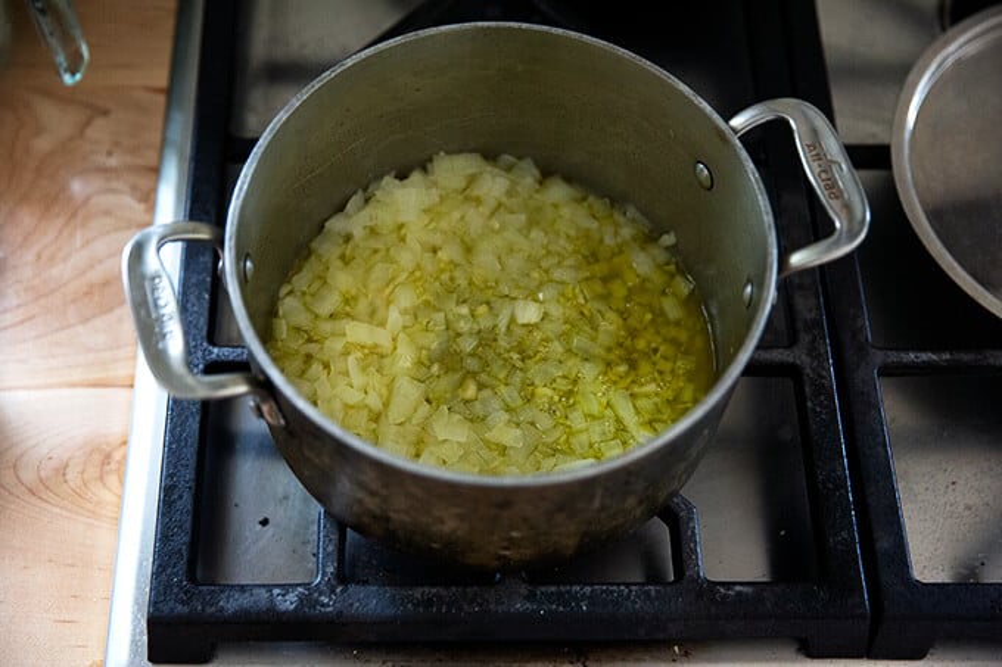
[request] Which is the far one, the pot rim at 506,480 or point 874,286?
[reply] point 874,286
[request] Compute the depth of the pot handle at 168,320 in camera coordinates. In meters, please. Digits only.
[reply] 0.765
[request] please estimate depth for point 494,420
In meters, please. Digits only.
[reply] 0.873
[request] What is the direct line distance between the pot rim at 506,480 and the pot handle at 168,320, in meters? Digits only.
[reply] 0.158
